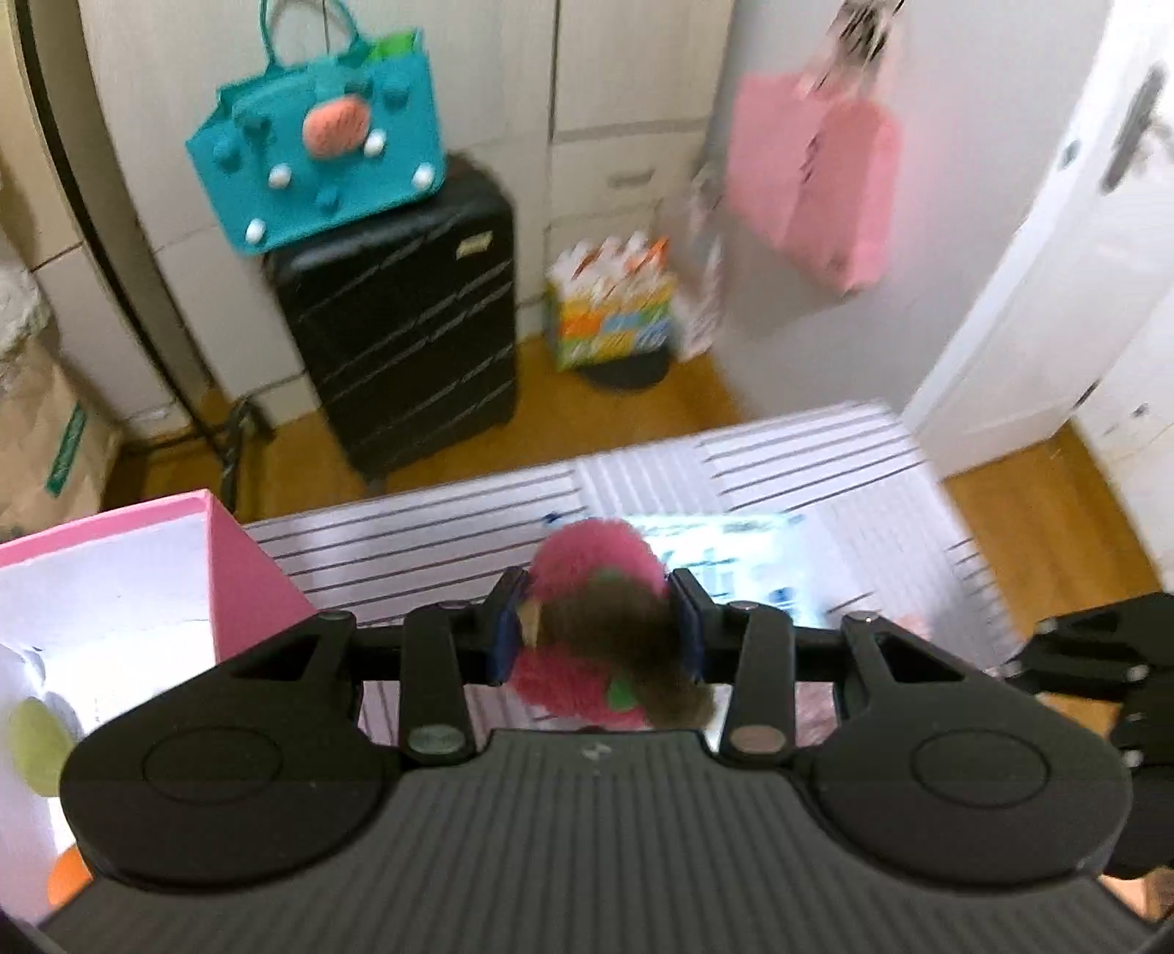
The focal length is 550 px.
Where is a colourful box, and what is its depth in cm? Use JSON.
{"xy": [609, 308], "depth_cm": 107.4}
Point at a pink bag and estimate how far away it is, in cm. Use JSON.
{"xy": [814, 183], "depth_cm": 68.7}
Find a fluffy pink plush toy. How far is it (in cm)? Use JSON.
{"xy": [587, 565], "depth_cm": 13.7}
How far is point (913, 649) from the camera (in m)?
0.082
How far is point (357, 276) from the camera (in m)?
0.640
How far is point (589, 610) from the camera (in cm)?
13.1
